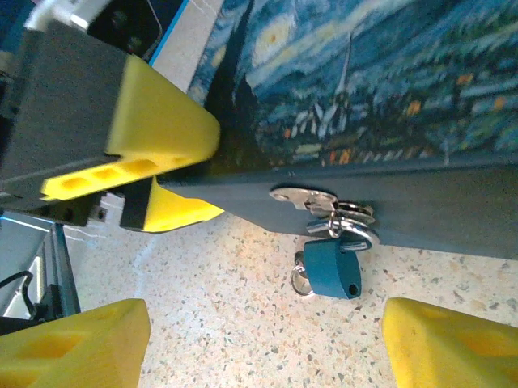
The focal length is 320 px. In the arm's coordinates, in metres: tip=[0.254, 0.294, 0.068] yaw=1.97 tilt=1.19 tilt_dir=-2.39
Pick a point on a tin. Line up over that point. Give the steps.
Tin: pixel (364, 81)
Going straight down, the gripper lands at: (358, 340)
Offset right in the image ≈ 0.051 m
Offset up in the image ≈ 0.042 m
Image right, in the arm's axes = (cos(yaw), sin(yaw)) = (cos(1.97), sin(1.97)) = (-0.389, 0.921)
Image up, in the arm's axes = (-sin(yaw), cos(yaw)) = (-0.921, -0.389)
Move = offset right * image right + offset up * image up = 0.051 * (-0.389, 0.921) + 0.042 * (-0.921, -0.389) = (-0.059, 0.031) m
Target = tip + move = (0.254, 0.294) + (-0.059, 0.031) = (0.195, 0.325) m
Length of the move = sqrt((-0.059)^2 + 0.031^2) = 0.067 m
Lined up before the move (within 0.02 m)? 0.067 >= 0.02, so no
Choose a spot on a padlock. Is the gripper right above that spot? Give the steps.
Padlock: pixel (332, 269)
Going straight down, the gripper lands at: (358, 340)
Offset right in the image ≈ 0.005 m (measured in the arm's xy plane; from this camera angle, the point appears left of the landing spot)
Offset up in the image ≈ 0.023 m
Image right, in the arm's axes = (cos(yaw), sin(yaw)) = (cos(1.97), sin(1.97)) = (-0.389, 0.921)
Image up, in the arm's axes = (-sin(yaw), cos(yaw)) = (-0.921, -0.389)
Move = offset right * image right + offset up * image up = 0.005 * (-0.389, 0.921) + 0.023 * (-0.921, -0.389) = (-0.023, -0.004) m
Target = tip + move = (0.254, 0.294) + (-0.023, -0.004) = (0.231, 0.290) m
Length of the move = sqrt((-0.023)^2 + (-0.004)^2) = 0.023 m
Lined up (within 0.02 m)? 0.023 >= 0.02, so no
